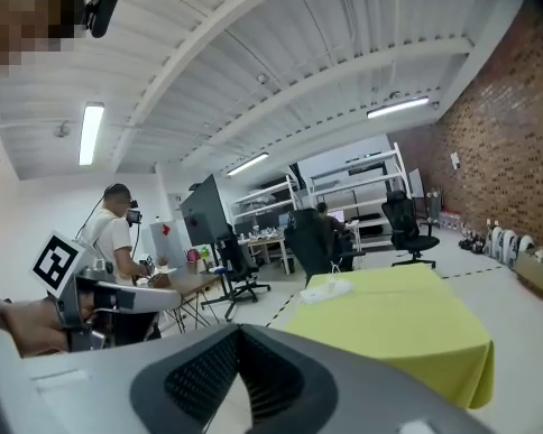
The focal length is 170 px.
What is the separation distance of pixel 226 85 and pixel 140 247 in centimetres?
286.8

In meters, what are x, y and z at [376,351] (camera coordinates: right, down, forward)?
(0.277, 0.318, 0.318)

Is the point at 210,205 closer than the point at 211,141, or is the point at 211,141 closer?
the point at 210,205

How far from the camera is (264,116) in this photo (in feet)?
8.30

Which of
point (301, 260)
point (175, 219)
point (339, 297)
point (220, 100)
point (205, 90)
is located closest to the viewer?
point (339, 297)

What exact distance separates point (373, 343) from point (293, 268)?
2.88 meters

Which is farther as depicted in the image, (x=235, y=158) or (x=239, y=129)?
(x=235, y=158)

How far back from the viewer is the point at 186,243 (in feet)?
10.28

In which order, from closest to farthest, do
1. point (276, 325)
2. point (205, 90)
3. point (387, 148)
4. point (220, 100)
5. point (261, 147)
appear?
1. point (276, 325)
2. point (205, 90)
3. point (220, 100)
4. point (261, 147)
5. point (387, 148)

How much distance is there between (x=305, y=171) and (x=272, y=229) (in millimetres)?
4024

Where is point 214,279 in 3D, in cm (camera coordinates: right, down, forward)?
(-46.4, 52.0, 128.3)

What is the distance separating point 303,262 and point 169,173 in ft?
11.02

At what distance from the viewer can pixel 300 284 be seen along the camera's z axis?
2.53m

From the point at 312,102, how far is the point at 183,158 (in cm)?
280.9

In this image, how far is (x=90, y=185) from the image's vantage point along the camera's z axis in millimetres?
1890

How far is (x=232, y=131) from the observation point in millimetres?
2735

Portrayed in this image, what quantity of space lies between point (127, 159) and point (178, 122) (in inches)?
52.23

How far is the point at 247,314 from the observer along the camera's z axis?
187.4 cm

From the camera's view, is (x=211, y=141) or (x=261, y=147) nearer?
(x=211, y=141)

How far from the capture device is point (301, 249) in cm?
132.1

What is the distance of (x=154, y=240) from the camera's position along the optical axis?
2.21m

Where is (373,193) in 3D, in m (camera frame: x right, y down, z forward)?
(2.738, -0.677, 4.389)

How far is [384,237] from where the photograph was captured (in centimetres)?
393.7
